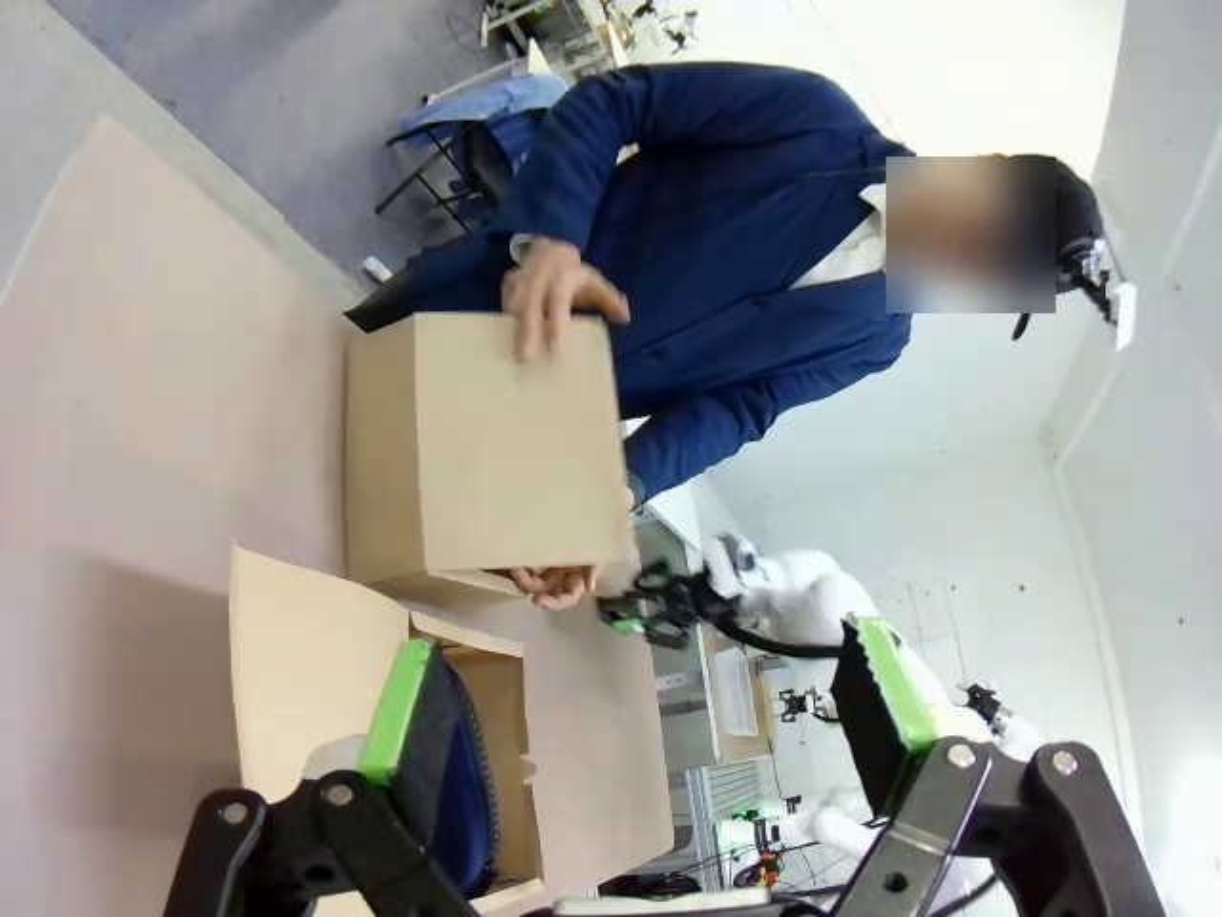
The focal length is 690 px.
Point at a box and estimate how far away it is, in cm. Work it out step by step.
Location: (482, 457)
Edges: (480, 315), (492, 598)
Span in pixels = sqrt((492 - 480)^2 + (598 - 315)^2) = 283 px
Actual span ≈ 27.1 cm
Distance from the camera = focal length * actual span / span in pixels = 690 * 27.1 / 283 = 66.1 cm
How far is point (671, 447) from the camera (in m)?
0.861
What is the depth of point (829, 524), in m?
3.744
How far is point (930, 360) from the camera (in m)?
3.177
